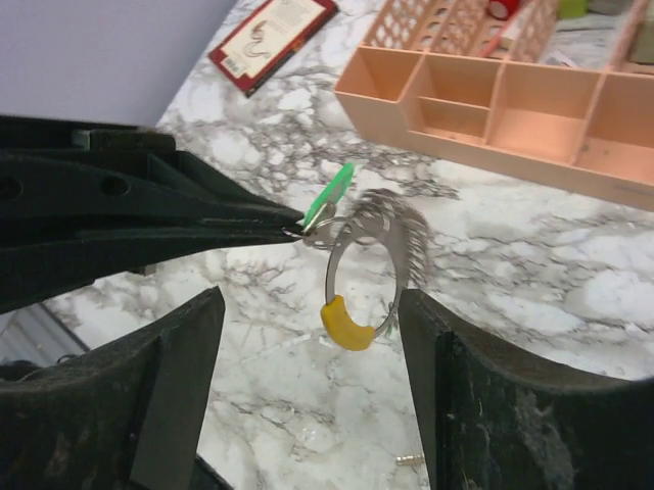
Prompt: From where this photo was taken, how far away is point (x=36, y=180)? Tell me briefly.
Response: Roughly 13.4 cm from the viewpoint.

Prompt: Next, the distance between point (x=227, y=26) and point (x=333, y=137). Tell me briefly.
Response: About 38.3 cm apart.

Prompt: How much extra depth does point (x=227, y=26) have over point (x=237, y=357)? Tell me briefly.
Response: by 26.5 cm

Prompt: Camera distance of point (x=476, y=471)? Tell me briefly.
Response: Depth: 7.9 cm.

Prompt: What's the distance from my viewpoint to point (x=619, y=256)? Tell me briefly.
Response: Estimated at 34.7 cm.

Prompt: is point (x=263, y=87) more distant from the lens than point (x=333, y=137)
Response: yes

Prompt: What's the as-the-crow-flies distance from point (x=619, y=256) to point (x=476, y=471)? Tell me briefly.
Response: About 35.1 cm, straight-line.

